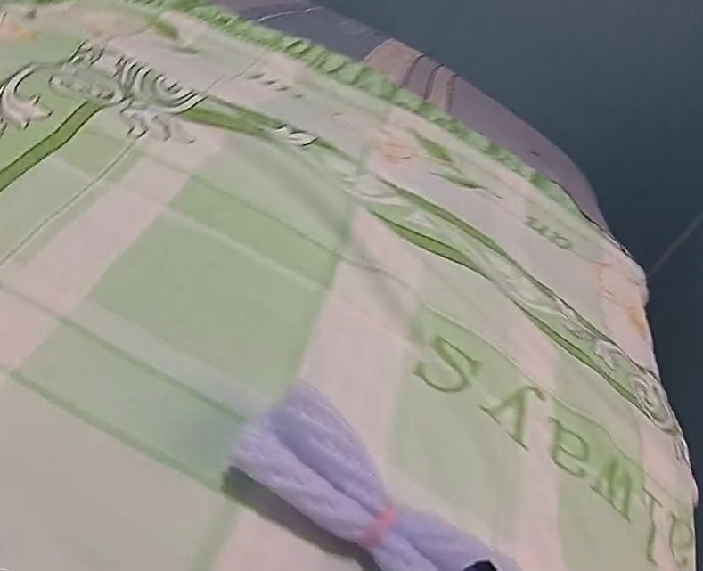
From the viewpoint of this photo, the spot at pixel column 165, row 101 is 466 millimeters away.
Seen from the camera, the spot at pixel column 630, row 500 lies at a depth of 379 millimeters.
When the spot at pixel column 115, row 542 and the spot at pixel column 300, row 41 are compared by camera distance, the farther is the spot at pixel column 300, row 41.
Of the spot at pixel column 621, row 298 and the spot at pixel column 409, row 188, the camera is farther from the spot at pixel column 621, row 298.
As the crow flies, the spot at pixel column 409, row 188 to the spot at pixel column 165, row 101 is 249 millimeters.
Measured point to point, the spot at pixel column 621, row 298 and the spot at pixel column 300, row 41 are 532 millimeters apart.
The spot at pixel column 22, row 549 is at a depth of 160 millimeters.
